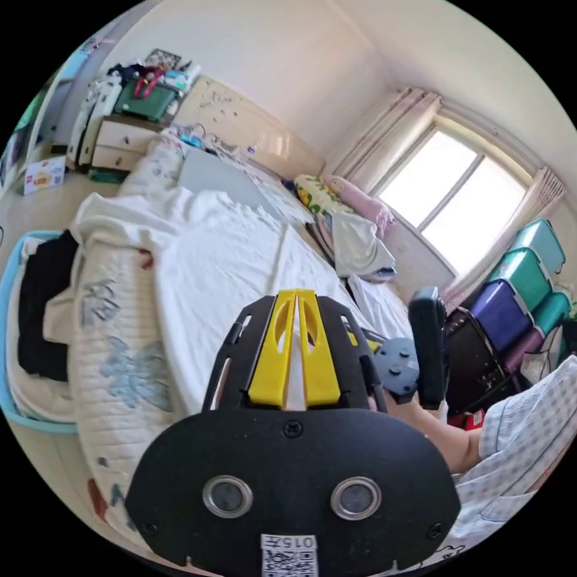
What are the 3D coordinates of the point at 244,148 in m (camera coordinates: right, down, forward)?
(-0.381, -1.167, 1.231)

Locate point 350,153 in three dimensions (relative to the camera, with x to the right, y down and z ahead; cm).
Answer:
(70.7, -159.5, 170.0)

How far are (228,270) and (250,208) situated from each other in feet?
1.060

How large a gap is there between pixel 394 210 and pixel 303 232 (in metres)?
1.469

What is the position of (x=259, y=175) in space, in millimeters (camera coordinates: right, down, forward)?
(-247, -926, 1319)

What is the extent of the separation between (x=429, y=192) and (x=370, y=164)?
2.307 feet

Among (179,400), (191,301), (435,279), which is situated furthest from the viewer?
(435,279)

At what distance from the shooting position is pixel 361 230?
2.463ft

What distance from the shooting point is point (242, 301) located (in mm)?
274

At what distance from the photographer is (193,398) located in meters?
0.135

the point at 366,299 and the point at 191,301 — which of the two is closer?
the point at 191,301

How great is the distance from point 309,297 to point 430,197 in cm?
213.1

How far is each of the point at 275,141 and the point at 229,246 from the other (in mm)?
1947

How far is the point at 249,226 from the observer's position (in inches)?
18.60

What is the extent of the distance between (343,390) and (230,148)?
1.679m

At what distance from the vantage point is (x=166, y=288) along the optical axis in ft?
0.648

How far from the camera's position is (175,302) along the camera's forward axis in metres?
0.196

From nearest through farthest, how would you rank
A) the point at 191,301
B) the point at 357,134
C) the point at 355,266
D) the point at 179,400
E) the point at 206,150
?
1. the point at 179,400
2. the point at 191,301
3. the point at 355,266
4. the point at 206,150
5. the point at 357,134

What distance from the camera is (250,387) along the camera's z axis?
2.51 inches

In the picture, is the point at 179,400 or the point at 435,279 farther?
the point at 435,279

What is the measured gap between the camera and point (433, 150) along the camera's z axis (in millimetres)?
1249

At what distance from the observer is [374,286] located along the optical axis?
2.389 feet
